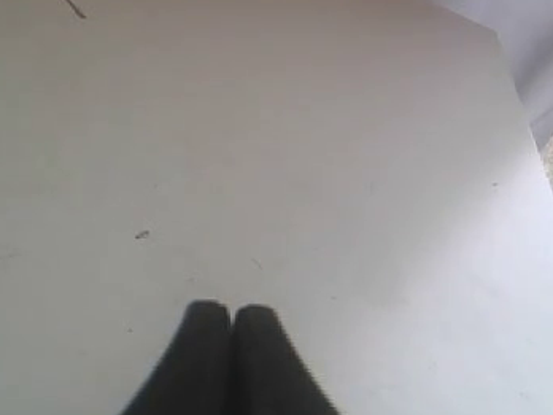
which nearer the surface at (545,383) vs the surface at (32,280) ... The surface at (32,280).
the surface at (398,350) distance from the surface at (239,258) ... 3.4 inches.
the surface at (218,99) distance to camera ... 17.9 inches.
spatial distance the surface at (545,383) to the surface at (280,377) ... 13.9 inches.
farther from viewpoint the surface at (398,350) vs the surface at (96,2) ... The surface at (96,2).
the surface at (280,377) depth value ... 3.7 inches.
